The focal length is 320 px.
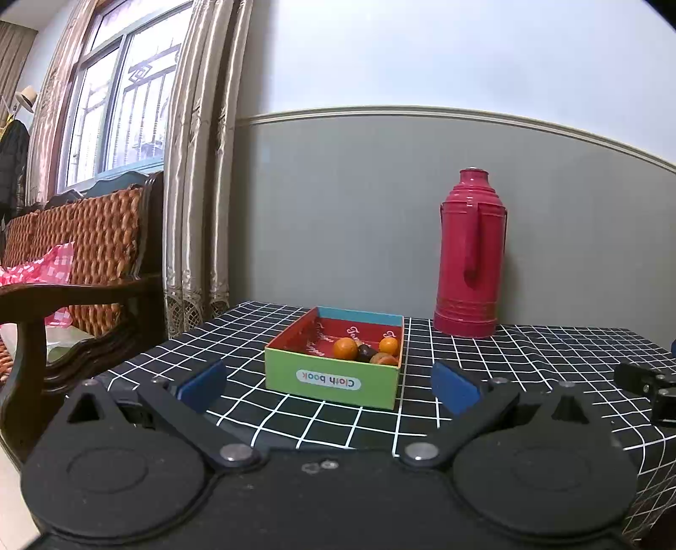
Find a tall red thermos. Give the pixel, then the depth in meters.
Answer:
(471,257), 0.573 meters

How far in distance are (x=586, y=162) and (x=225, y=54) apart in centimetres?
111.4

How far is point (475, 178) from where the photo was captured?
24.04 inches

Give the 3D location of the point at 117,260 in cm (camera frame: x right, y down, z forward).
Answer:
(-65.8, -8.1, 80.2)

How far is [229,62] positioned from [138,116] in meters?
0.89

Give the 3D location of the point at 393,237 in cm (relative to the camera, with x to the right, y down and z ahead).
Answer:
(15.9, -12.8, 79.0)

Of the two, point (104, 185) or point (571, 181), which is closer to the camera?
point (571, 181)

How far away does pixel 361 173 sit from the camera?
2.590 feet

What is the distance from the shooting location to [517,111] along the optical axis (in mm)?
657

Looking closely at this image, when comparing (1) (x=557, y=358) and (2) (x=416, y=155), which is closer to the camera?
(1) (x=557, y=358)

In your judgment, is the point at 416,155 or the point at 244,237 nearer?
the point at 416,155

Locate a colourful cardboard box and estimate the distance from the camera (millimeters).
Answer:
(329, 380), 363 millimeters

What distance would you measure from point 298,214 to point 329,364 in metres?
0.57

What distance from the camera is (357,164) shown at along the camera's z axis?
2.588 feet

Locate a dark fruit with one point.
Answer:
(365,351)

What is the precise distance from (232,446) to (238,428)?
0.905ft

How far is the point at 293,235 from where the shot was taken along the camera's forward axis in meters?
0.86

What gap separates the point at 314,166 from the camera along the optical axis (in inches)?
32.25

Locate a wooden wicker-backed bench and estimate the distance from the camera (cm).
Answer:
(80,262), 85.5 cm

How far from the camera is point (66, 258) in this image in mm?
872

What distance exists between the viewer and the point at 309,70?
792mm
